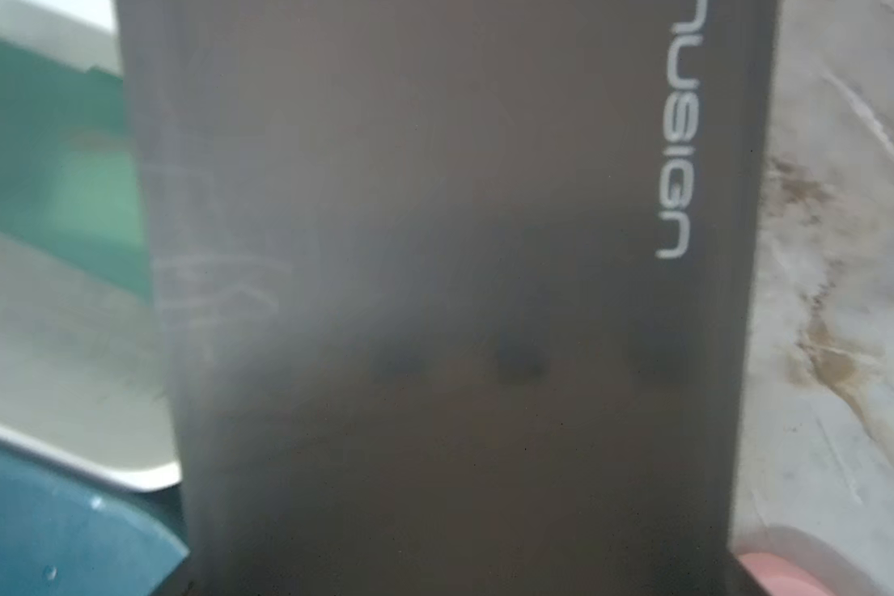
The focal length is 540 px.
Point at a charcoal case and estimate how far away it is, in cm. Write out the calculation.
Position in the image: (434, 234)
Endpoints: (158, 309), (748, 309)
Span in the image = 748 − 158 = 590 px
Real span ≈ 6.8 cm
Depth = focal length × real span ÷ span in the image = 540 × 6.8 ÷ 590 = 6.2 cm
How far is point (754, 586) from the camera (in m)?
0.077
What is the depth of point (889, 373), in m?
0.192
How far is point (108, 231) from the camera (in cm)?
21.5
